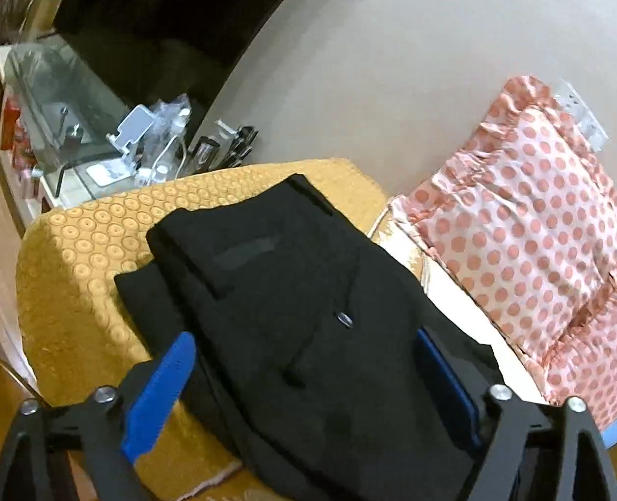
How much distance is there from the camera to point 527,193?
45.6cm

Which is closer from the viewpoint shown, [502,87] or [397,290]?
[397,290]

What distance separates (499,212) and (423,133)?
24.4 centimetres

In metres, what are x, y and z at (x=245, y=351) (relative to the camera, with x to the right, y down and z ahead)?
(-0.029, 0.046, 0.132)

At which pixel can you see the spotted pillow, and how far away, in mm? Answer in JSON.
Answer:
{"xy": [536, 245], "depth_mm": 459}

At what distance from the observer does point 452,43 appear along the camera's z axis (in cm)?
49.8

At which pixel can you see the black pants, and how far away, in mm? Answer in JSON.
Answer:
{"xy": [306, 323], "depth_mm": 167}

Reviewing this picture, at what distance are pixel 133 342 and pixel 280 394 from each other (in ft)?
0.238

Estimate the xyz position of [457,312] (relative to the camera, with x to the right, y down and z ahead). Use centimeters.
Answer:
(22.5, 9.4, 41.2)

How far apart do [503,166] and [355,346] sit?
50.3cm

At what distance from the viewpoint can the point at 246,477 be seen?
0.368 feet

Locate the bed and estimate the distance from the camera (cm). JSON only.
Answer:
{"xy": [75, 284], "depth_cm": 11.8}

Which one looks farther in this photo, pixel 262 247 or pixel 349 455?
pixel 262 247

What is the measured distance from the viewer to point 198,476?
11.4cm

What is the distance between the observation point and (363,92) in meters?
0.610

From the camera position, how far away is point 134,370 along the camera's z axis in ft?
0.253

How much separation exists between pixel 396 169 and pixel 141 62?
2.283 ft

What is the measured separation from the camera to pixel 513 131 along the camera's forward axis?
0.470 meters

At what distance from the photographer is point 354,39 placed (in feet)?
1.874

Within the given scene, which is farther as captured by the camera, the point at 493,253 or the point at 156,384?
the point at 493,253
